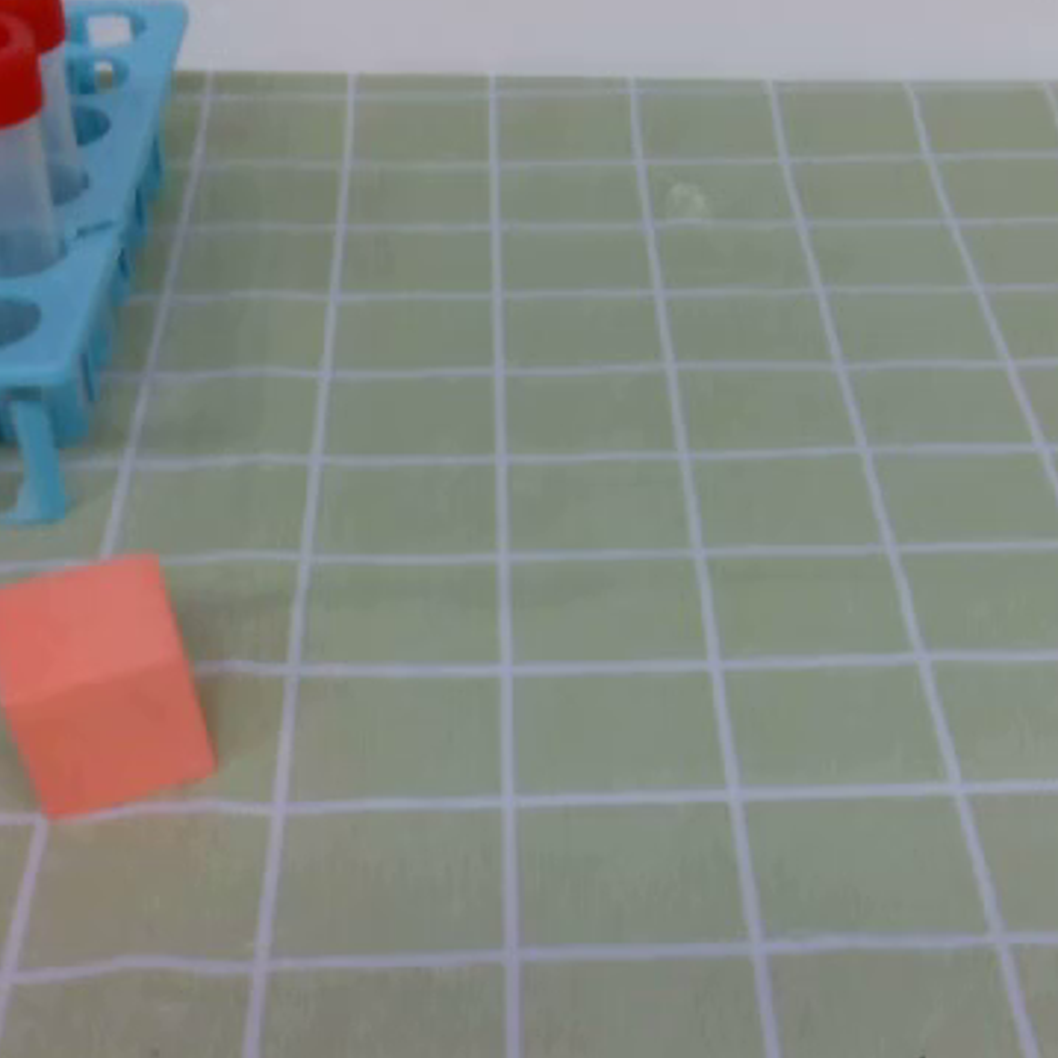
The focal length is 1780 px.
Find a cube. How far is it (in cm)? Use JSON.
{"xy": [95, 691], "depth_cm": 33.8}
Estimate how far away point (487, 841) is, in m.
0.353
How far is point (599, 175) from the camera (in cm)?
54.9
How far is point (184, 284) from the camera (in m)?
0.500
